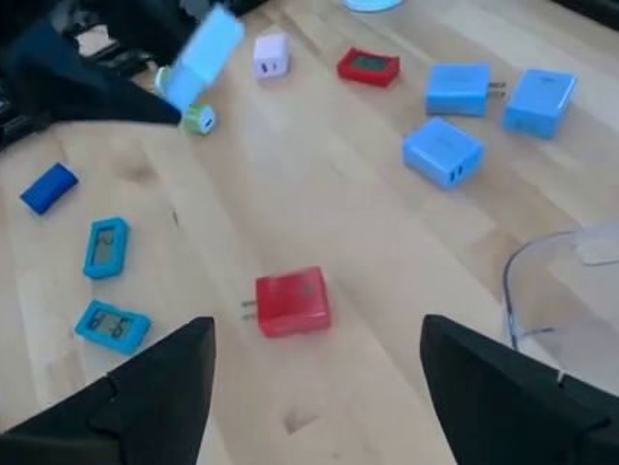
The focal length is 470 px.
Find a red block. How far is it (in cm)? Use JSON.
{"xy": [289, 305], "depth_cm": 37.3}
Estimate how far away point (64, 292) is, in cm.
47.9
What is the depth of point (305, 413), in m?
0.352
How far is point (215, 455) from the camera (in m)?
0.352
